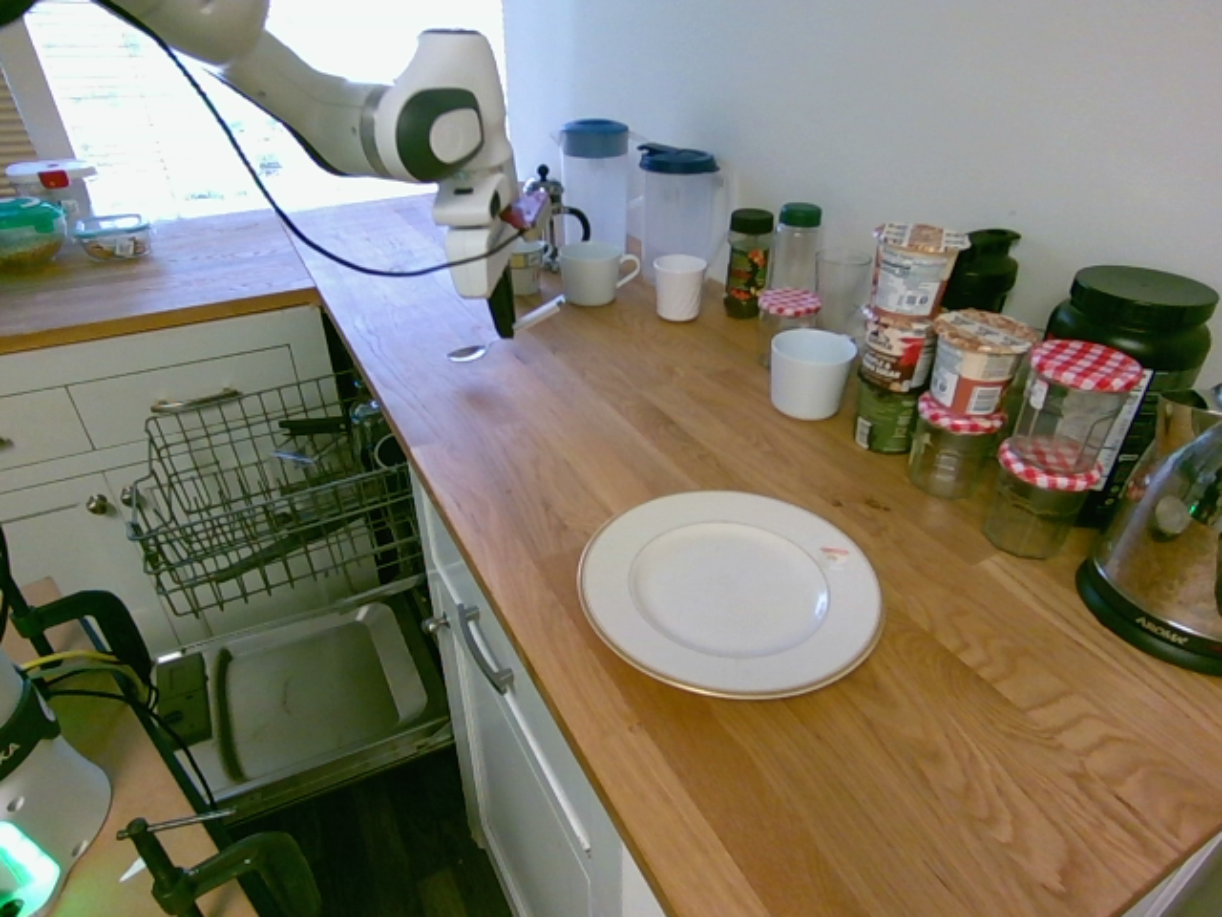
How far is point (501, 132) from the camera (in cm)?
79.3
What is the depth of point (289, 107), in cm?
69.4
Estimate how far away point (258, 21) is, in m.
0.528
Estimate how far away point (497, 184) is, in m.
0.797
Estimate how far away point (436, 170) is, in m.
0.716
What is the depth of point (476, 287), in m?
0.812
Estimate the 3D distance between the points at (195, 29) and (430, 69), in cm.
23.9
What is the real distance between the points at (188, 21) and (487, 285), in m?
0.367
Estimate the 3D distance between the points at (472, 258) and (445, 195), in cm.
7.1
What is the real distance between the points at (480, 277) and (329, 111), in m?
0.210
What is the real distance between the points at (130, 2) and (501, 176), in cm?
36.4
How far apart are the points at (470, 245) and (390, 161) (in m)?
0.117
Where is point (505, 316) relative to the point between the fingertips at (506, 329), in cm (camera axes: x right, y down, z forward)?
0.2, -1.2, -3.0
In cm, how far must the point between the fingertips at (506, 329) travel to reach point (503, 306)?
4.6
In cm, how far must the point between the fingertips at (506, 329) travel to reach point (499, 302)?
5.2
